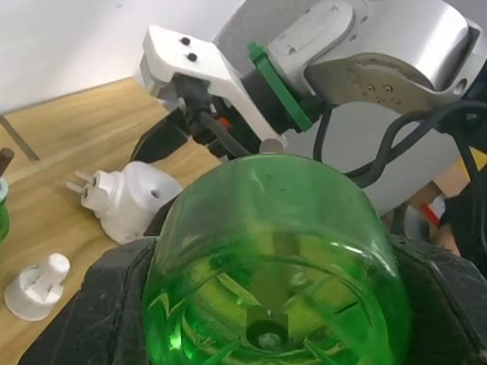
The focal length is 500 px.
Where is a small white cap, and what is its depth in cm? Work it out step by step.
Location: (33, 294)
Edges: (14, 314), (67, 260)
Size in pixels = √((67 - 14)² + (314 - 260)²) = 76 px
Real size ≈ 4.4 cm
Depth = focal length × real size / size in pixels = 500 × 4.4 / 76 = 28.9 cm
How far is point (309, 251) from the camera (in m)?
0.07
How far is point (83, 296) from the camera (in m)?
0.07
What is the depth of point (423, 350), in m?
0.08
